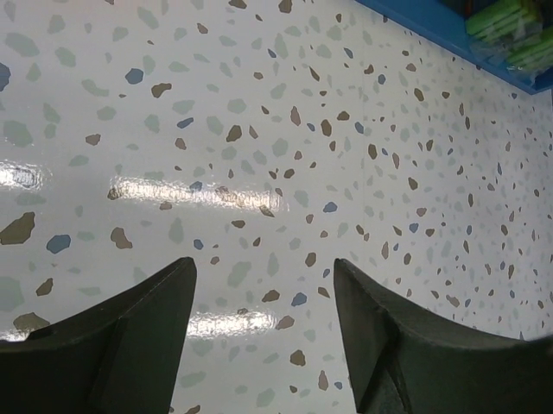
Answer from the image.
Q1. So how far away from us is the point at (434, 288) in this picture, in centimeters? A rough figure will do.
A1. 44 cm

Q2. Kindly provide the distance between the point at (406, 168) and the point at (351, 292). Measure in centimeters. A rough figure will do.
A2. 35 cm

Q3. which is nearer, the point at (190, 397) or the point at (406, 168)
A3. the point at (190, 397)

